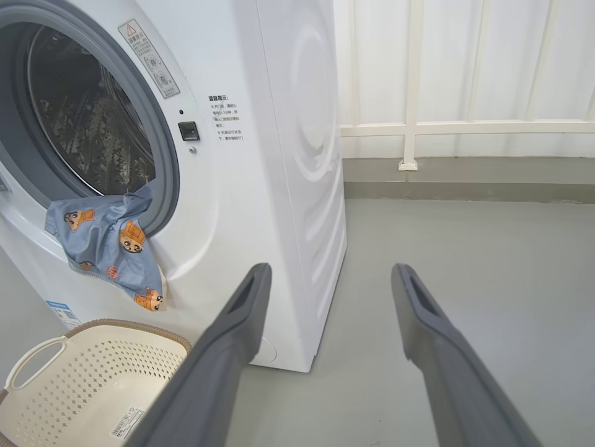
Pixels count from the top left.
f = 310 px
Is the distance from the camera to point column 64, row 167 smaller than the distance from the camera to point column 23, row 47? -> no
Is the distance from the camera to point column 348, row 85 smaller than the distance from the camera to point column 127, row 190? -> no
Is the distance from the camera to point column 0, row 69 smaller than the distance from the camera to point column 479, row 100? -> yes
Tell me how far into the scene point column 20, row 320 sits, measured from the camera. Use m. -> roughly 0.812 m
